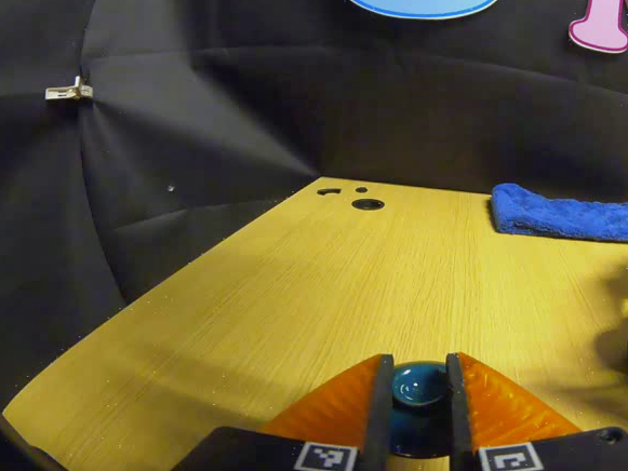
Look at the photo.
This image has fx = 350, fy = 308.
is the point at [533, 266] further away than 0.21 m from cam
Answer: Yes.
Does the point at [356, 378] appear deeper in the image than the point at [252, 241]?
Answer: No.
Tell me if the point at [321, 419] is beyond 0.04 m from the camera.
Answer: Yes.
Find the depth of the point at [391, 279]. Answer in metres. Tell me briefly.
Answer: Looks like 0.346 m.
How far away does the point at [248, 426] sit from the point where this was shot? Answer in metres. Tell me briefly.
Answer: Estimated at 0.183 m.
